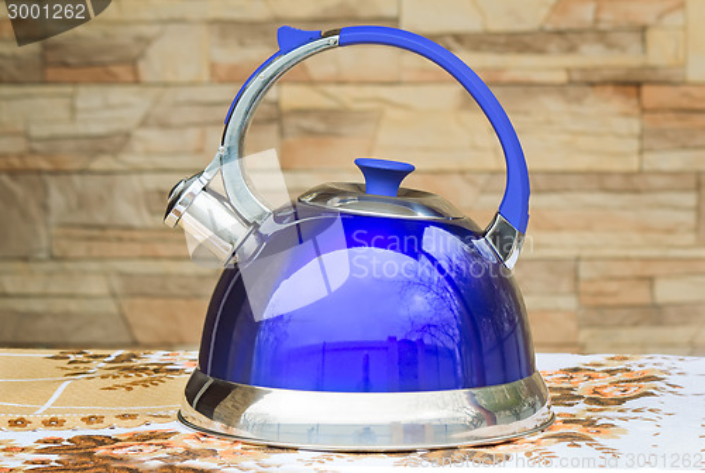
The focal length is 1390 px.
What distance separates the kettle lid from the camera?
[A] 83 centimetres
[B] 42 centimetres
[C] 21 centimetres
A
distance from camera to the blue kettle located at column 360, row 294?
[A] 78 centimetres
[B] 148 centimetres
A
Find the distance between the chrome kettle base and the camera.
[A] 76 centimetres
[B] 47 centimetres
A
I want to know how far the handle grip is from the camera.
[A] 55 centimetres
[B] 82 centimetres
B
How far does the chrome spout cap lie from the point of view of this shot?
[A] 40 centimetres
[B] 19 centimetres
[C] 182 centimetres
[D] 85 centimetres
D
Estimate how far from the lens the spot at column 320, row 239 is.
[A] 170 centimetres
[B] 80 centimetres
B
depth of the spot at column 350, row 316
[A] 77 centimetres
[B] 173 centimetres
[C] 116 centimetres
A
